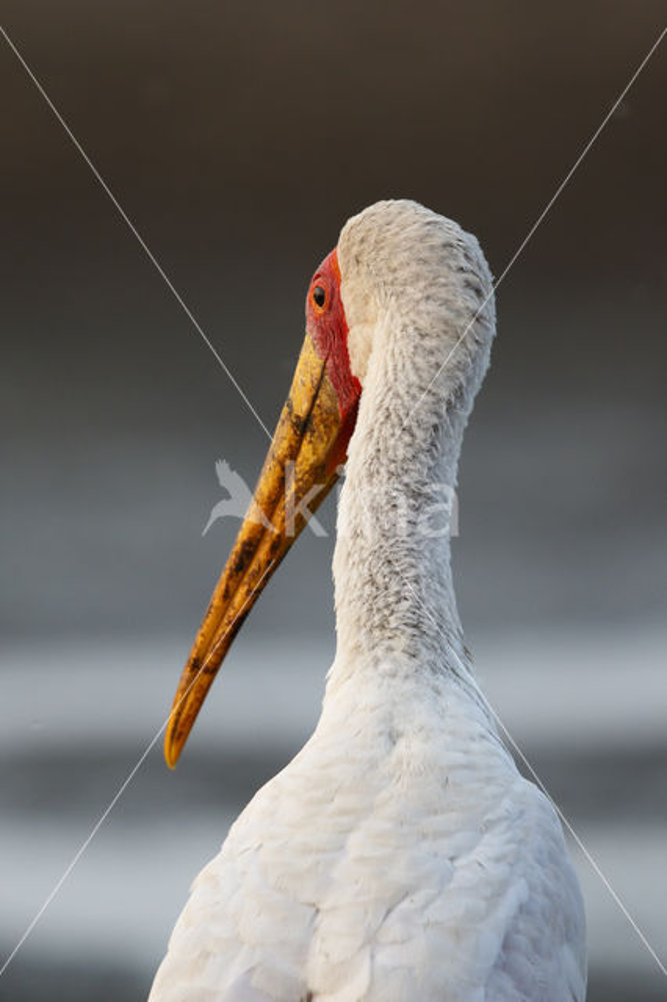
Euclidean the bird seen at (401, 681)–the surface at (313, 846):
4.1 inches
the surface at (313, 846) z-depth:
34.2 inches
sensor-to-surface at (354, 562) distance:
38.4 inches
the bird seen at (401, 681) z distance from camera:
36.6 inches
